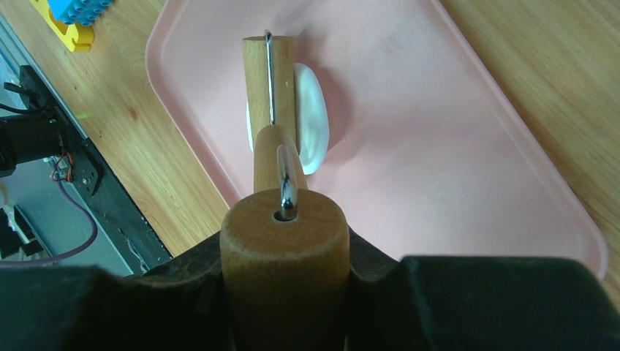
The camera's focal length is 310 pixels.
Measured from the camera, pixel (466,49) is 0.158 metres away.
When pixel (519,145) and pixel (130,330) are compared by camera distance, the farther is pixel (519,145).
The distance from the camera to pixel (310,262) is 0.068 metres.
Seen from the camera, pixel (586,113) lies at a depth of 0.143 metres.
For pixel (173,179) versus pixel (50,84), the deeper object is pixel (50,84).
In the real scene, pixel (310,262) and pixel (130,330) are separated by 0.037 metres, point to point.
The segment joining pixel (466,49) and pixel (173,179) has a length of 0.300 metres.
